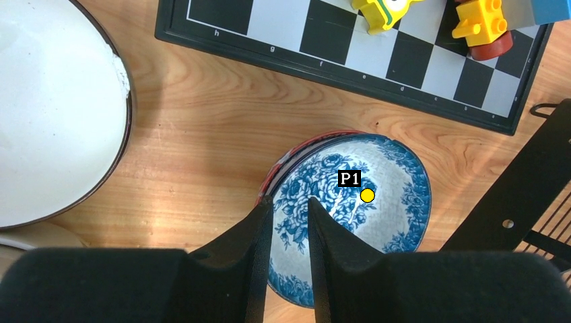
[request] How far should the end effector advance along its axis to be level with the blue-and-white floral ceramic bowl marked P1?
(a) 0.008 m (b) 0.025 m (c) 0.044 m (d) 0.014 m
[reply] c
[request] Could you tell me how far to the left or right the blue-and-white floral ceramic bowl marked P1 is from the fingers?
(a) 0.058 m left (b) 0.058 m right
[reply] b
